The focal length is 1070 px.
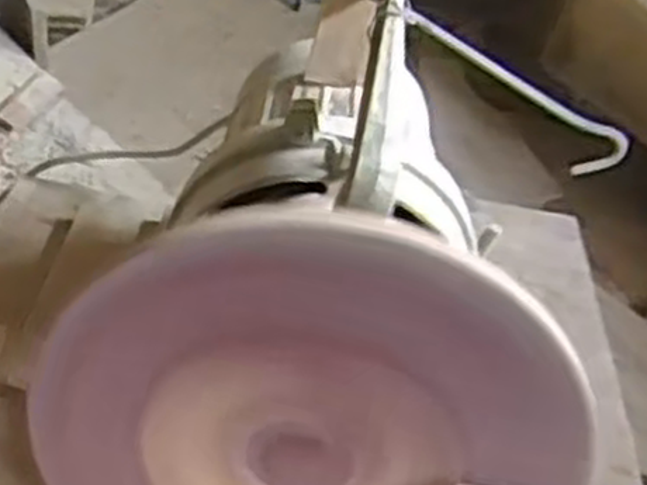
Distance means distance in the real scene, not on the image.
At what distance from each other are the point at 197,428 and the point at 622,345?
83.2cm

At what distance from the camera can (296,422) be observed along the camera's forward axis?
51.4 centimetres

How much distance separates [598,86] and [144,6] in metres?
0.781

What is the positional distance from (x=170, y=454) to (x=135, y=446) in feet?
0.059

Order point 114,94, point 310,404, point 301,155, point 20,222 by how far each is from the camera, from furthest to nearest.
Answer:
point 114,94
point 20,222
point 301,155
point 310,404

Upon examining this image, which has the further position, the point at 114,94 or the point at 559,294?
the point at 114,94

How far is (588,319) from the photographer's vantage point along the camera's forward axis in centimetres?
90.0

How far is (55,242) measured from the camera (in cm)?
82.7

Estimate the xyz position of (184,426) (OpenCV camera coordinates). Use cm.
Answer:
(-6.7, 9.0, 51.5)

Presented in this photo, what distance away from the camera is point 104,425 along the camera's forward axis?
0.513m

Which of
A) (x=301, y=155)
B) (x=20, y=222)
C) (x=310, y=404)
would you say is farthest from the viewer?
(x=20, y=222)

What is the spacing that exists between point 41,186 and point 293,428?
462mm

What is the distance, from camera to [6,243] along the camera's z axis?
0.831m

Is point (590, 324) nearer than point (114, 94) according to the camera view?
Yes

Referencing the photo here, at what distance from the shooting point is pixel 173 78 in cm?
174.0

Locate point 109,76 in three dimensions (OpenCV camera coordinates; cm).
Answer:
(-35.2, -27.4, 173.8)

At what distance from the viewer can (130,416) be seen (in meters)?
0.510

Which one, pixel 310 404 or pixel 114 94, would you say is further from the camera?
pixel 114 94

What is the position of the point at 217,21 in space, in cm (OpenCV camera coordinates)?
(-17.9, -37.1, 180.1)

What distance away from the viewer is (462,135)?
1.497m

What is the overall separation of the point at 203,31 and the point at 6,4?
1.340 feet

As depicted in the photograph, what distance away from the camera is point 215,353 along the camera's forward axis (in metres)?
0.496

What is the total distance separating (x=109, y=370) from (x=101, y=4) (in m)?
1.544
